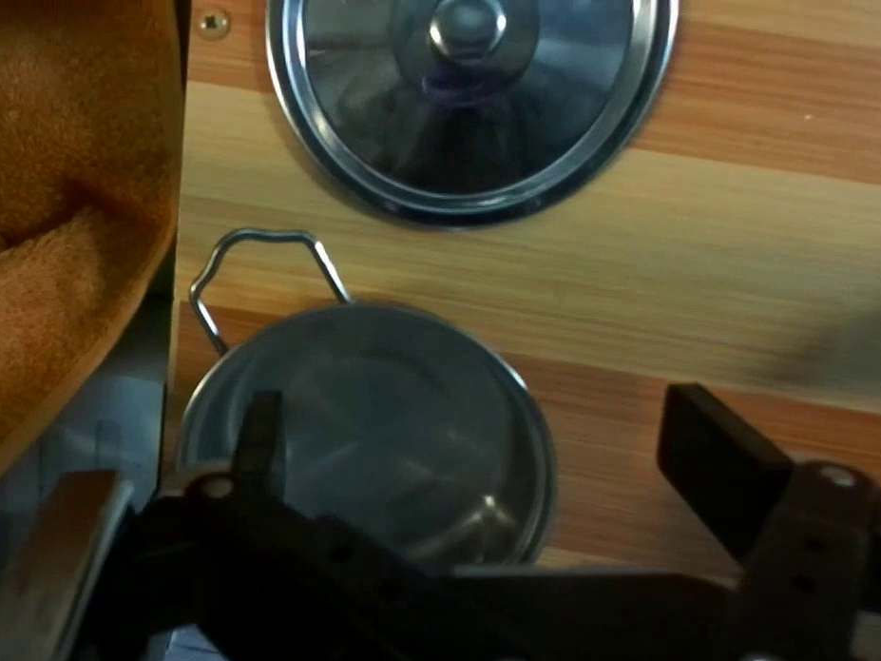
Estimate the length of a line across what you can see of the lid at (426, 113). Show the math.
Physical span ≈ 8.9 cm
Edges: (286, 113), (644, 113)
Span in pixels = 644 − 286 = 358 px
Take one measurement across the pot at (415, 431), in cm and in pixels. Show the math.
Physical span ≈ 10.6 cm
Edges: (207, 335), (554, 477)
Span in pixels = √((554 − 207)² + (477 − 335)²) = 375 px
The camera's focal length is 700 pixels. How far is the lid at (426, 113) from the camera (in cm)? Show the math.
Depth = focal length × physical span ÷ span in pixels = 700 × 8.9 ÷ 358 = 17.4 cm
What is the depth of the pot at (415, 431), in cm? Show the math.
Depth = focal length × physical span ÷ span in pixels = 700 × 10.6 ÷ 375 = 19.8 cm
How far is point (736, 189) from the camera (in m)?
0.175
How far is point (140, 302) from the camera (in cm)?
20.9
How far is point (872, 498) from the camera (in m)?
0.118
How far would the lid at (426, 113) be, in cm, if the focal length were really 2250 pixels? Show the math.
Depth = focal length × physical span ÷ span in pixels = 2250 × 8.9 ÷ 358 = 55.9 cm
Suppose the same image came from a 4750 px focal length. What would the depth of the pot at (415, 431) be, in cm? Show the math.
Depth = focal length × physical span ÷ span in pixels = 4750 × 10.6 ÷ 375 = 134.3 cm
